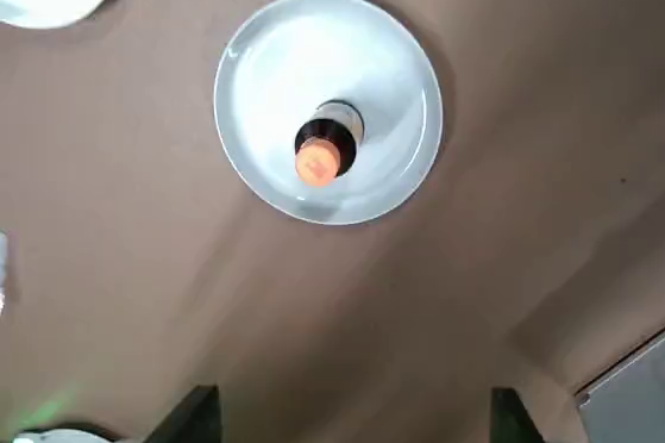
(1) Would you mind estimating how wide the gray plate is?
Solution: About 185 mm.
